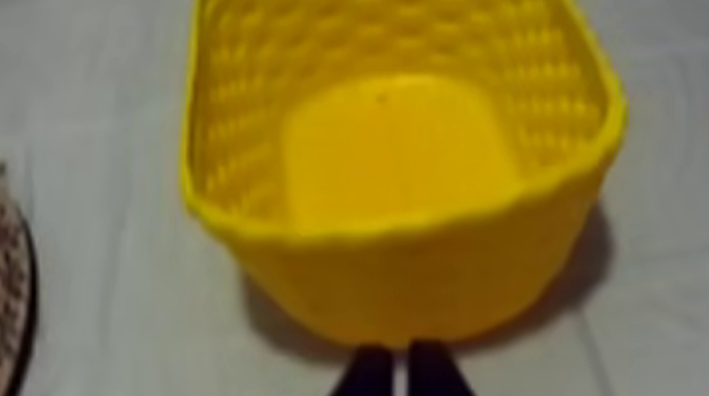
Query: Out of the spot at (258, 34) and the spot at (22, 387), which is closer in? Answer in JSON.
Result: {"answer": "spot at (22, 387)"}
Query: For the spot at (430, 266) and the spot at (14, 204), whose distance to the camera is larger? Answer in JSON.
Result: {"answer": "spot at (14, 204)"}
Query: Which is further off, the spot at (426, 48) or the spot at (70, 64)? Answer in JSON.
Result: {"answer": "spot at (70, 64)"}
